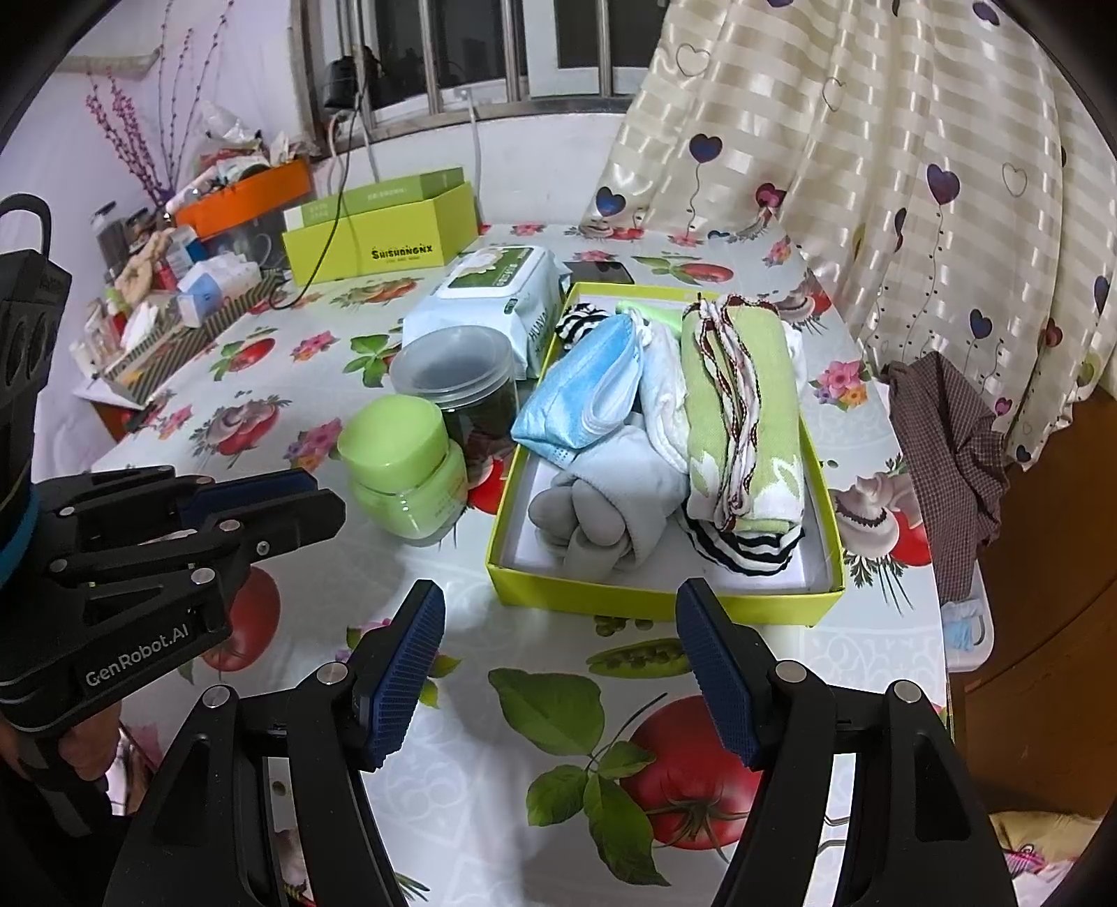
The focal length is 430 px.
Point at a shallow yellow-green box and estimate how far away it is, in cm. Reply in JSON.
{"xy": [420, 234], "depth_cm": 47.5}
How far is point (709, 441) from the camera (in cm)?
17.8
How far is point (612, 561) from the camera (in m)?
0.174
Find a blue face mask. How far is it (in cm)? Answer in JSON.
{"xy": [583, 398], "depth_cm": 18.0}
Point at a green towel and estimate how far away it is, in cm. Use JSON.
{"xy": [773, 499], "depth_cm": 16.5}
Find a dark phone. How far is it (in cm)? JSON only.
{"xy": [583, 272], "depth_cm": 43.1}
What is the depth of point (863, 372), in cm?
25.9
